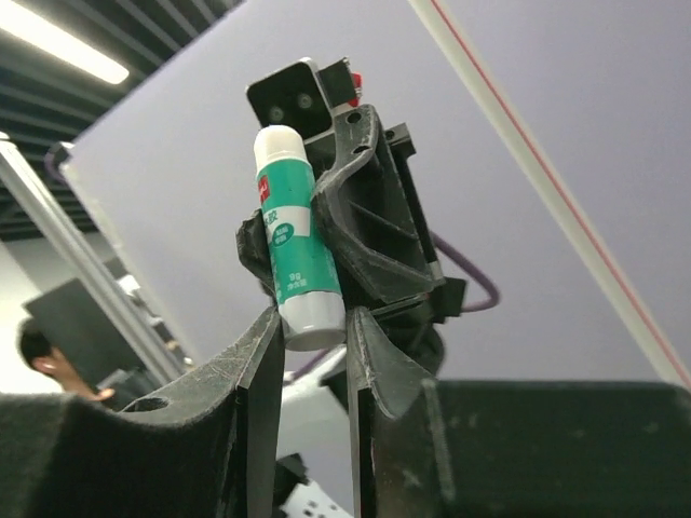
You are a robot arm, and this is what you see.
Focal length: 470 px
Prompt: Camera distance of point column 170, row 132?
[1] 75.5 cm
[2] 36.1 cm
Response: [1]

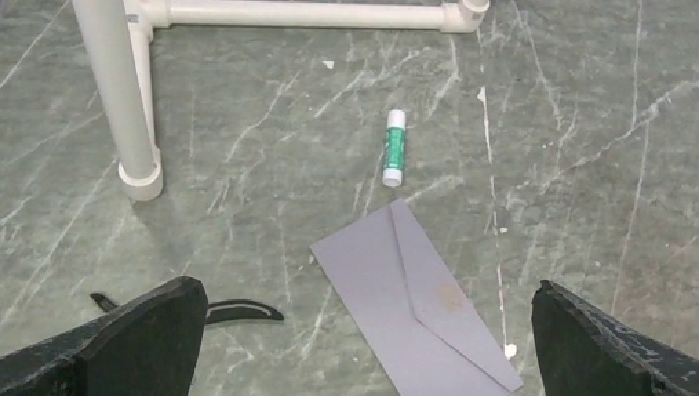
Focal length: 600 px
Prompt: Camera distance of point column 588, row 377?
[1] 10.3 cm
[2] 5.9 cm
Response: [1]

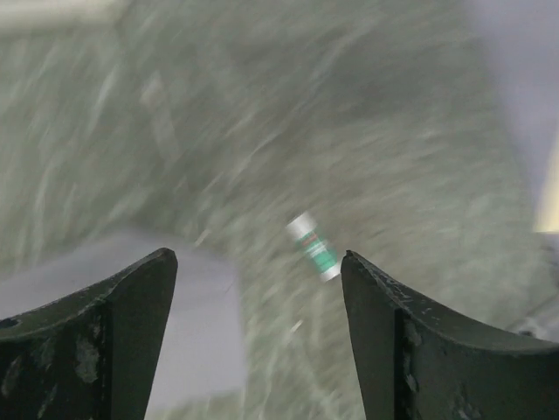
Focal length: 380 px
Prompt: Camera distance of point column 250, row 276?
[1] 40.6 cm
[2] 20.0 cm
Response: [1]

